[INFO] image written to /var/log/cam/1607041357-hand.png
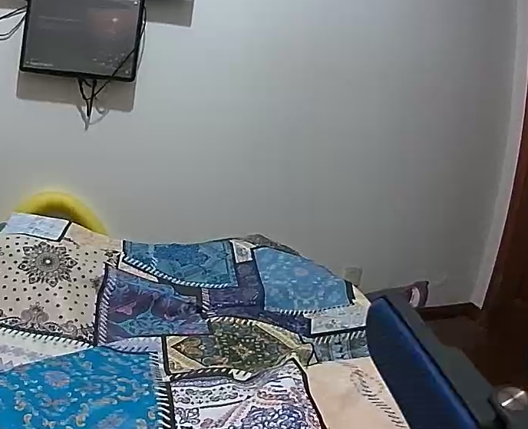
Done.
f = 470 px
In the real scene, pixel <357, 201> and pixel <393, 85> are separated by 1.7 ft, point to point.
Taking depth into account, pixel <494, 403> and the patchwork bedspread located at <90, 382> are 1.8 ft apart.
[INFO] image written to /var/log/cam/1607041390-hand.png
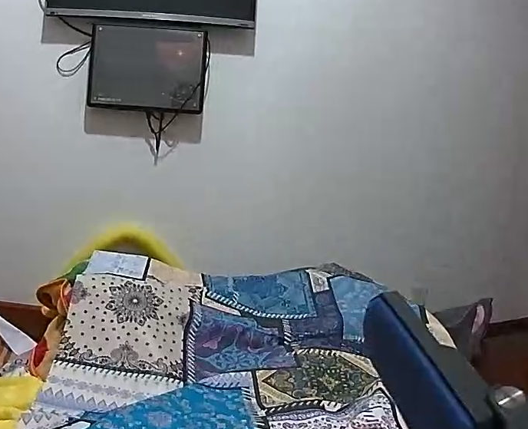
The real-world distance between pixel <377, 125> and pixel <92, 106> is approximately 3.5 ft.
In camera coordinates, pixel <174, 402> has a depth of 2.0 ft.
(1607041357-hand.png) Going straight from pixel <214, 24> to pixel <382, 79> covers 2.4 ft.
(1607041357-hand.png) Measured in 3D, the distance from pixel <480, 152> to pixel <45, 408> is 7.3 ft.
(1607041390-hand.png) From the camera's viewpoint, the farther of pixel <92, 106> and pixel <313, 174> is pixel <313, 174>.
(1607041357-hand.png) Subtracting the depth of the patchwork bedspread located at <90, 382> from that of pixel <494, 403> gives -1.5 ft.
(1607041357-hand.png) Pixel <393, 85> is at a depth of 6.3 ft.
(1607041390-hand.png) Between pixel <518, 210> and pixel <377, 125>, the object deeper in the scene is pixel <518, 210>.
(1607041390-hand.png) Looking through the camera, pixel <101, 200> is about 5.3 ft away.
